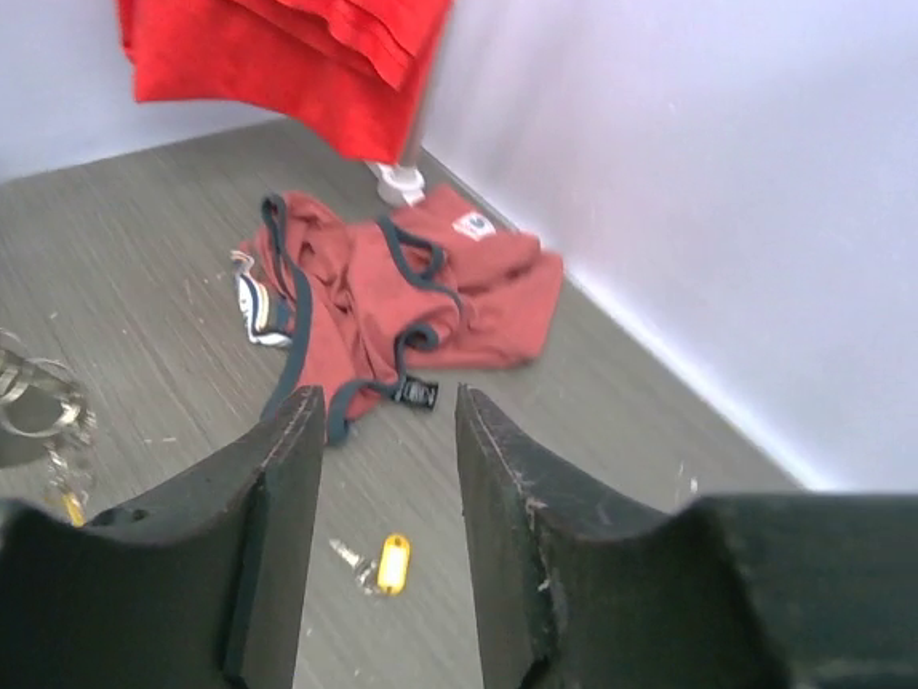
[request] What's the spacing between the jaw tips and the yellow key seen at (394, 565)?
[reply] approx 39.1 cm
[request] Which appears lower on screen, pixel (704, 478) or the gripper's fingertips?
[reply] pixel (704, 478)
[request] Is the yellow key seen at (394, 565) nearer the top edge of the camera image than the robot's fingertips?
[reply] no
